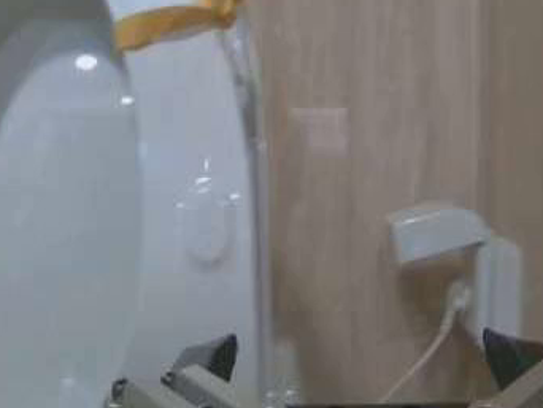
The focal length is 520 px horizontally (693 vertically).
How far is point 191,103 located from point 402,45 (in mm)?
381

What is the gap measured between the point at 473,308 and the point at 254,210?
362 mm

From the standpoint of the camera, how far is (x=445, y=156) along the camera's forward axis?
0.665 meters

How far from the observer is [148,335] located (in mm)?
353

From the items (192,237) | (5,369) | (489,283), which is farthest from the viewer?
(489,283)

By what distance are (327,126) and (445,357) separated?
283 mm

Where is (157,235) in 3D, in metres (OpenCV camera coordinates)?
(-0.076, 0.016, 0.367)

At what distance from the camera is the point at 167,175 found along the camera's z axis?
37.6 cm

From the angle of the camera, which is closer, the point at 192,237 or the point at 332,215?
the point at 192,237

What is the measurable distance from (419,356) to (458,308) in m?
0.081

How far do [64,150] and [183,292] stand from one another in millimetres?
183

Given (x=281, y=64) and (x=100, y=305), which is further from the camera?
(x=281, y=64)

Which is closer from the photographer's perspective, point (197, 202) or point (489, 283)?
point (197, 202)

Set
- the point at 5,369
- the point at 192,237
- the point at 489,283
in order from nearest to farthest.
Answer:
1. the point at 192,237
2. the point at 5,369
3. the point at 489,283

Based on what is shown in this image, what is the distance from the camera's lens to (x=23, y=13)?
46.7 centimetres

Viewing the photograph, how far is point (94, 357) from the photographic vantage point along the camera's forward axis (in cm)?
45.5

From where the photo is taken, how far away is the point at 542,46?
538 mm

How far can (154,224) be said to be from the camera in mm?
369

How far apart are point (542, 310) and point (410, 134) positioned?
0.778ft

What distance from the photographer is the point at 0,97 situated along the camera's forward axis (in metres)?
0.470

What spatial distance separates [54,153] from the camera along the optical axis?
47.0 cm

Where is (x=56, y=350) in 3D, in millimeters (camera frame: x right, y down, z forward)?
(-175, 90, 455)

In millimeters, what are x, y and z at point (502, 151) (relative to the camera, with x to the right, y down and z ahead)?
(305, -52, 639)
